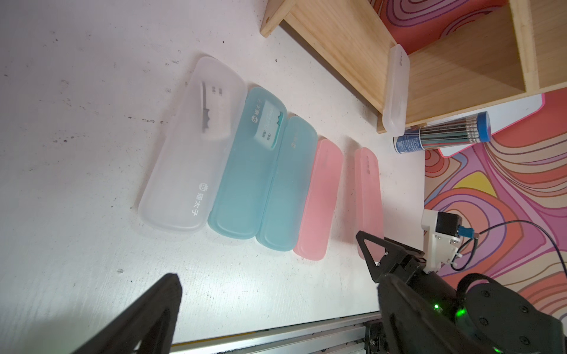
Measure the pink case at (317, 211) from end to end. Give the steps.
Physical span ≈ 21.9 cm
Edge pixels: (307, 258), (334, 144)
Span in pixels = √((334 − 307)² + (258 − 144)²) = 117 px
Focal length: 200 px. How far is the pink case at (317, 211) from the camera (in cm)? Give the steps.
Depth = focal length × physical span / span in pixels = 200 × 21.9 / 117 = 37.4 cm
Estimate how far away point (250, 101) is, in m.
0.306
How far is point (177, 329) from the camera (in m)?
0.235
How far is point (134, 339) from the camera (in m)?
0.066
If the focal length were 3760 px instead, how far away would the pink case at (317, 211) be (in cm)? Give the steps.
Depth = focal length × physical span / span in pixels = 3760 × 21.9 / 117 = 703.8 cm
